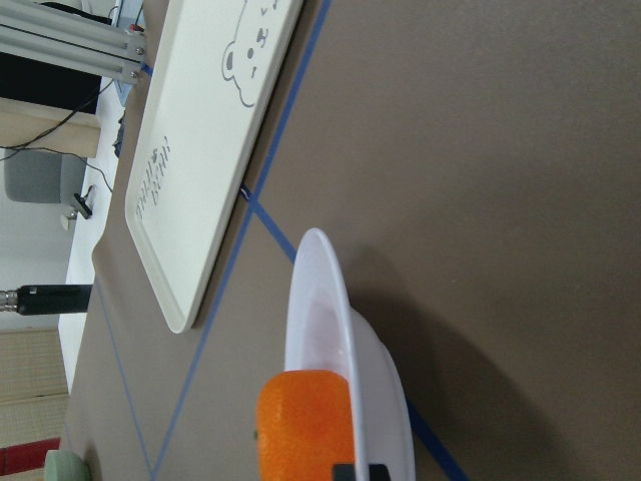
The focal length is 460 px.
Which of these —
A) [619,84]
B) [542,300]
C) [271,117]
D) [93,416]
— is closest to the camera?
[619,84]

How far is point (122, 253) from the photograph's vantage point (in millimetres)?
718

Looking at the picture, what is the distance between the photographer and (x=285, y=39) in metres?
0.361

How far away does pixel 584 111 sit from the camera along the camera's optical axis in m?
0.191

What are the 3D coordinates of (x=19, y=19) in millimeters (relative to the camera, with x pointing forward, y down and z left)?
(542, -259, 356)

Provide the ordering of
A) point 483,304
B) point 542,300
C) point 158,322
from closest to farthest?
point 542,300
point 483,304
point 158,322

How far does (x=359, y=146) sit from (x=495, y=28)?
105 millimetres

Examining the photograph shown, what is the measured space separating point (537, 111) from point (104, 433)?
81.0 centimetres

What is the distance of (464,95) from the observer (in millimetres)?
238

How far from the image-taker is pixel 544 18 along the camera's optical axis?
206 millimetres

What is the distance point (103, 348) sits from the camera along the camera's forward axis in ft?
2.584

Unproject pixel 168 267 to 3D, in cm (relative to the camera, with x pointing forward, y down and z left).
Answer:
(55.3, 3.3, 18.3)

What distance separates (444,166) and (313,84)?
0.459ft

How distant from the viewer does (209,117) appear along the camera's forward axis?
479 mm

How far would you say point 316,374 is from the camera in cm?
21.5

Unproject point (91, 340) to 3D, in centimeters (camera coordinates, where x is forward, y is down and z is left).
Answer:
(86.1, 18.8, 42.8)

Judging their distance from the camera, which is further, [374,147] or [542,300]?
[374,147]

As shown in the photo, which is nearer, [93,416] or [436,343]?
[436,343]

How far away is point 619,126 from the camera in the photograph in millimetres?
180

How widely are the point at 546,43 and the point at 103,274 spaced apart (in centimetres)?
78.3

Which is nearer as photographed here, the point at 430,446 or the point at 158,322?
the point at 430,446

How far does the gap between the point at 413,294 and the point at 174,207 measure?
0.373 m

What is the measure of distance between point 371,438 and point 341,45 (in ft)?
0.840
